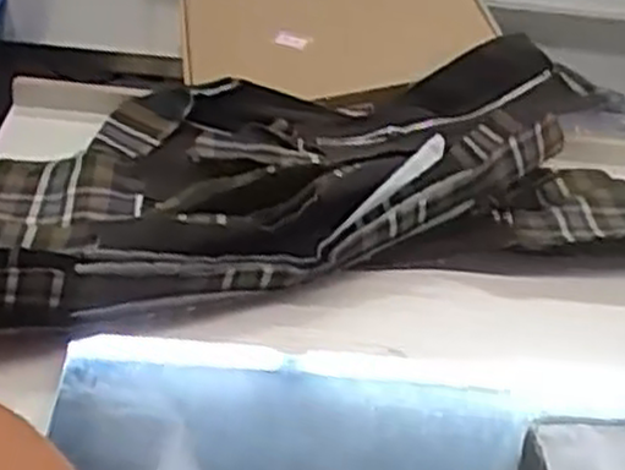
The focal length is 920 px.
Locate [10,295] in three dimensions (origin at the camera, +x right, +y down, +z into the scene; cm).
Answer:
(-18.4, 3.7, 56.1)

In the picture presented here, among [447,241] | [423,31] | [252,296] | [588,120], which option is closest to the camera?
[252,296]

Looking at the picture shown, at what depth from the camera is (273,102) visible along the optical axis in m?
0.820

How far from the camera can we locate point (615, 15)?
126.6 centimetres

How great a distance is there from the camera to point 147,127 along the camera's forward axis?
797mm

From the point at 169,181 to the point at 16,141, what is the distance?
0.182 m

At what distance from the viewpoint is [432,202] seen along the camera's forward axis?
69.0cm

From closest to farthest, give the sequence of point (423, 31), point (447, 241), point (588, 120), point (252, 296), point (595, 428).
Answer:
point (595, 428), point (252, 296), point (447, 241), point (588, 120), point (423, 31)

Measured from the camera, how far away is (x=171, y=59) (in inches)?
42.60

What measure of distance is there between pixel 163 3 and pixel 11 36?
187 mm

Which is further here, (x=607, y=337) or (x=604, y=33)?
(x=604, y=33)

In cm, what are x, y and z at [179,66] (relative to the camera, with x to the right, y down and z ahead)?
(-15.8, -19.9, 108.3)

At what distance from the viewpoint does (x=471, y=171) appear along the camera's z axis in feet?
2.343

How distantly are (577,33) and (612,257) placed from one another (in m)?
0.618

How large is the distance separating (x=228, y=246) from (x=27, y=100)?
302 millimetres

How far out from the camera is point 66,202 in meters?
0.685

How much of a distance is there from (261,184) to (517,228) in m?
0.207

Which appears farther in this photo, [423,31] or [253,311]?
[423,31]

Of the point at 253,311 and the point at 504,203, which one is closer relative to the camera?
the point at 253,311

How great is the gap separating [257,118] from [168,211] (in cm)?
18.4

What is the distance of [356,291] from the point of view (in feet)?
2.195

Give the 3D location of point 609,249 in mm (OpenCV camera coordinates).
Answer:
(230, 11, 725)

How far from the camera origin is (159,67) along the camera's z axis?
109.6 centimetres
